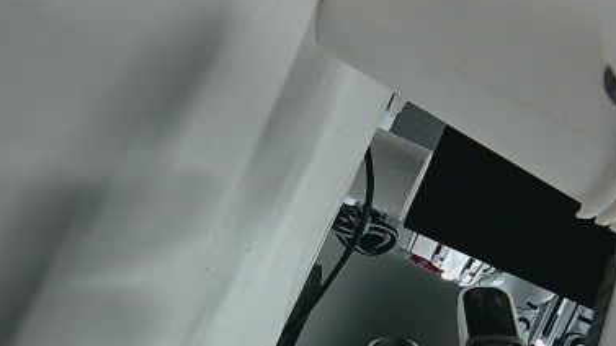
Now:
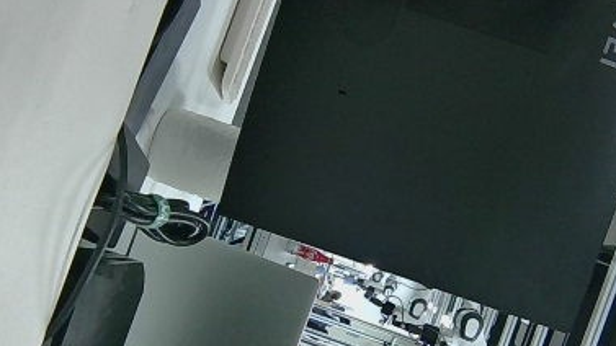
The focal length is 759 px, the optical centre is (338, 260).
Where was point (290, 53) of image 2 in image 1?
hidden
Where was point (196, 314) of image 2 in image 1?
[361, 319]
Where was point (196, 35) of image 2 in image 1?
hidden
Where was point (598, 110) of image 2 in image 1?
out of view
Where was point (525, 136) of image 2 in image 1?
out of view
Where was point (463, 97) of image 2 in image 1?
out of view
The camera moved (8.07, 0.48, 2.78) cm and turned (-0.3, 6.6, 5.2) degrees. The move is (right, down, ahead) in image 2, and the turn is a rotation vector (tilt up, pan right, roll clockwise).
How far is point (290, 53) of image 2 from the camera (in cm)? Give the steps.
Same point in image 1: hidden, so can't triangulate
Depth by eye ≈ 61.8 cm
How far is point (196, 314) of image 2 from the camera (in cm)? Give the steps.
Same point in image 1: (361, 319)
Lens distortion: small
Corrected for the turn = (361, 319) rotated by (0.3, -6.6, -5.2) degrees = (279, 317)
Disparity in x = 279 − 196 = 83 px
Pixels from centre = 279 − 338 = -59 px
Depth = (focal length × move right − pixels from centre × move ahead) ÷ disparity = (759 × 8.07 − (-59) × 2.78) ÷ 83 = (6125.13 − (-164.02)) ÷ 83 = 6289.15 ÷ 83 = 75.8 cm
